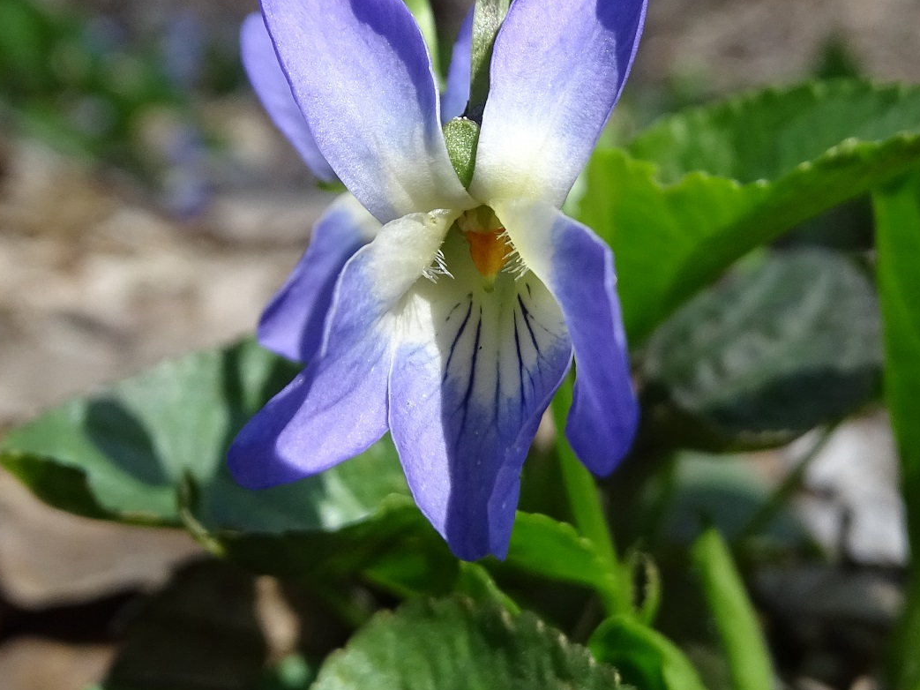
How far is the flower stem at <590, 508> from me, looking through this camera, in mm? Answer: Around 64 mm.
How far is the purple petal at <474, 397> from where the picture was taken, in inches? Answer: Around 2.3 in.
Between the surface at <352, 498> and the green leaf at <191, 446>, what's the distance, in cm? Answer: Around 0.8 cm.
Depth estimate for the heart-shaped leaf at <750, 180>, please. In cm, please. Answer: Around 7.2 cm.
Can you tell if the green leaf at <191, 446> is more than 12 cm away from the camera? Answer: No.
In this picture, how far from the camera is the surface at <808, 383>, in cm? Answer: Around 8.0 cm.
